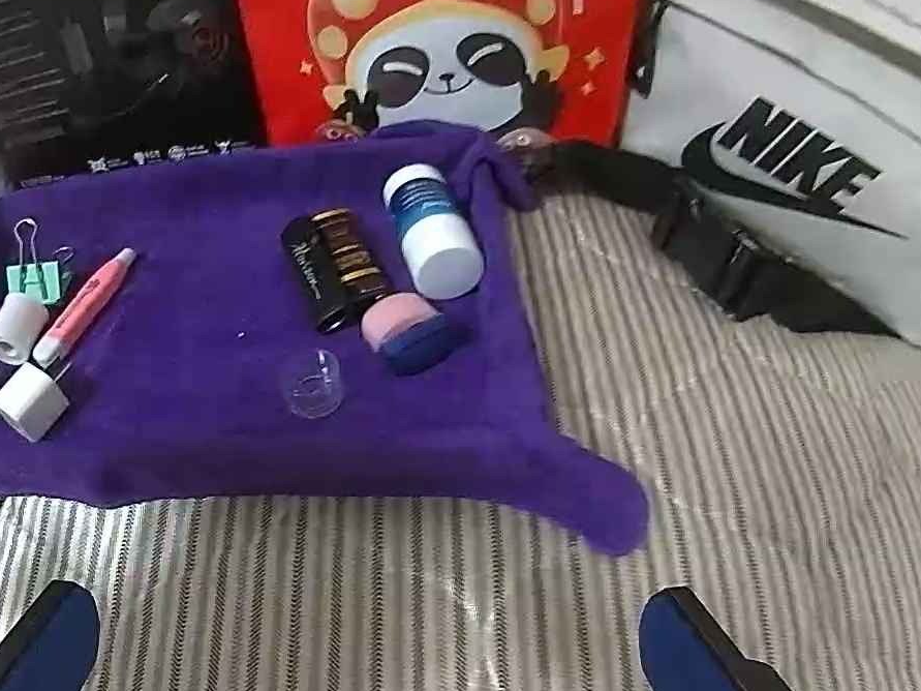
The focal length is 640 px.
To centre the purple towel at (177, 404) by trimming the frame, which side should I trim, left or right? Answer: Right.
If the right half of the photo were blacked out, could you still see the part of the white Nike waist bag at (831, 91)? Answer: No.
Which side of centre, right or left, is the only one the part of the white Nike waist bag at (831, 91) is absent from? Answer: Left.
